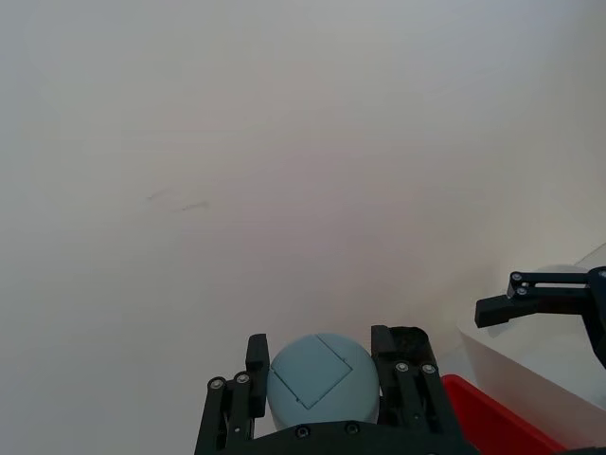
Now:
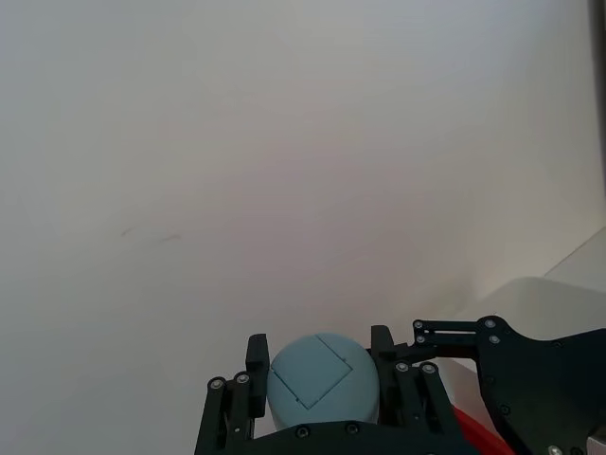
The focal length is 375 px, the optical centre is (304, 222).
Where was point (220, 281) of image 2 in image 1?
[245, 251]
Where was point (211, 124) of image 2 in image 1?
[244, 90]
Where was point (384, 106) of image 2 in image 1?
[419, 82]
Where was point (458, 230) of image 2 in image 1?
[486, 215]
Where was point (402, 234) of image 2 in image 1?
[430, 216]
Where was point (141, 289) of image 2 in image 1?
[168, 255]
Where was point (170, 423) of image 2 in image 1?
[191, 391]
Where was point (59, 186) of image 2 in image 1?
[90, 144]
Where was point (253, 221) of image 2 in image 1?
[281, 192]
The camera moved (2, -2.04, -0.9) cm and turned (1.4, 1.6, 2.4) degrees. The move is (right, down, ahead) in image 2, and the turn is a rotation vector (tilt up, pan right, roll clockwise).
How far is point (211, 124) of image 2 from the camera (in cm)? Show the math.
Same point in image 1: (244, 90)
Lens distortion: small
With the camera's turn undone = (244, 90) rotated by (-1.4, -1.6, -2.4) degrees = (228, 102)
Disparity in y = 102 - 124 = -22 px
Pixels from centre = 102 - 222 = -120 px
Depth = (focal length · move down - pixels from centre · move ahead) / disparity = (375 · (-2.04) - (-120) · (-0.9)) / (-22) = (-765 - 108) / (-22) = -873 / (-22) = 39.7 cm
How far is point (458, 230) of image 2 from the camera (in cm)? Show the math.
Same point in image 1: (486, 215)
Lens distortion: small
With the camera's turn undone = (486, 215) rotated by (-1.4, -1.6, -2.4) degrees = (473, 217)
Disparity in x = 473 - 458 = 15 px
Pixels from centre = 473 - 304 = 169 px
Depth = (focal length · move right - pixels from centre · move ahead) / disparity = (375 · 2 - 169 · (-0.9)) / 15 = (750 - (-152.1)) / 15 = 902.1 / 15 = 60.1 cm
